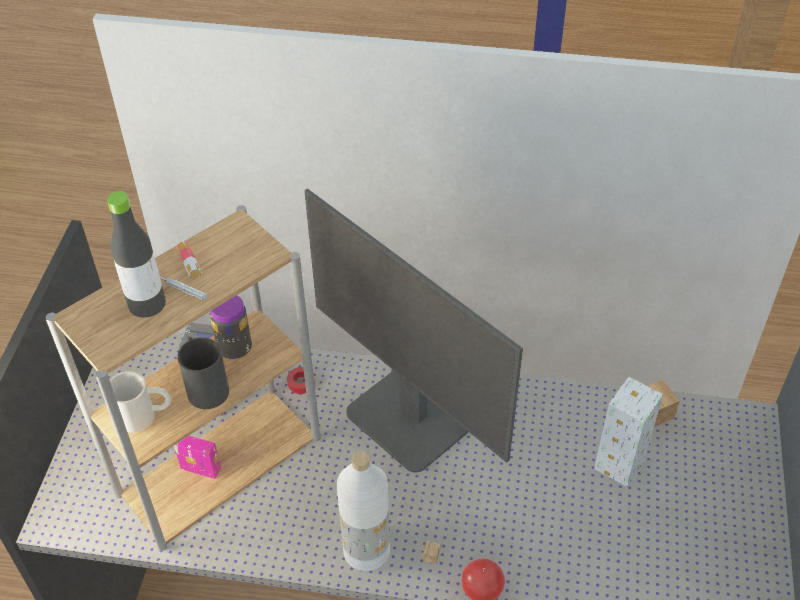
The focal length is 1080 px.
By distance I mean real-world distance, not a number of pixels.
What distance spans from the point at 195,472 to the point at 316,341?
77.3 cm

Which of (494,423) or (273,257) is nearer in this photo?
(273,257)

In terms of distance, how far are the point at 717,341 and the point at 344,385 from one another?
3.081 feet

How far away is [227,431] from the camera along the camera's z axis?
2.212 m

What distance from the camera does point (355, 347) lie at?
9.347ft

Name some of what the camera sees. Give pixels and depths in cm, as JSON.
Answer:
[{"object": "battery", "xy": [189, 260], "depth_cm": 177.4}, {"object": "jar", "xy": [231, 328], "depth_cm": 192.9}]

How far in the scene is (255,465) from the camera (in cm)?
215.7

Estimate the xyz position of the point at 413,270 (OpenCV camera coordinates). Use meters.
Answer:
(0.023, -0.051, 1.873)

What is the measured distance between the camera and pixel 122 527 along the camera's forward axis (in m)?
2.078

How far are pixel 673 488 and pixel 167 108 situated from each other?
4.313 ft

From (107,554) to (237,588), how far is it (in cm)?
83.2

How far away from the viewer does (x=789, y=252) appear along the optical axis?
235.8cm

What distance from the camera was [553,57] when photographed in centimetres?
208.5

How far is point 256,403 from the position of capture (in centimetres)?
225.8

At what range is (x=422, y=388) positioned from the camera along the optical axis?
2094 millimetres

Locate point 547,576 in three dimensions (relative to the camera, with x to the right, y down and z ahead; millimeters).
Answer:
(273, 511, 2002)

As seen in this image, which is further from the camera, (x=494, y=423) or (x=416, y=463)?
(x=416, y=463)
